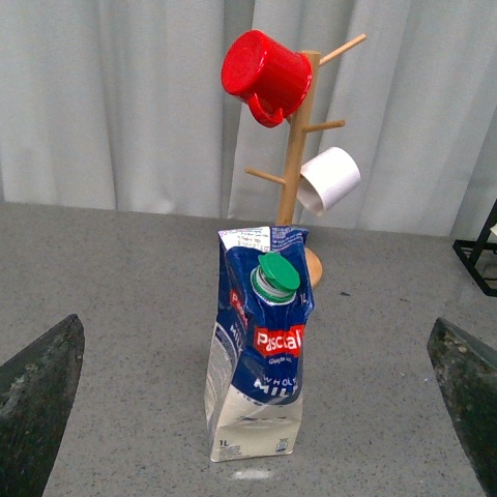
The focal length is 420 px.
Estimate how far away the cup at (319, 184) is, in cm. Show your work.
Actual span ~ 8.8 cm
Opposite edges: (299, 201), (351, 158)
Span in pixels = sqrt((351 - 299)**2 + (201 - 158)**2) = 67 px
Depth = focal length * actual span / span in pixels = 420 * 8.8 / 67 = 55.2 cm
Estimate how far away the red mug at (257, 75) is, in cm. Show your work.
Actual span ~ 9.2 cm
Opposite edges: (225, 58), (302, 100)
Span in pixels = sqrt((302 - 225)**2 + (100 - 58)**2) = 88 px
Depth = focal length * actual span / span in pixels = 420 * 9.2 / 88 = 43.9 cm
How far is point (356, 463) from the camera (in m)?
0.37
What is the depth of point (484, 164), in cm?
66.5
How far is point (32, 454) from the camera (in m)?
0.08
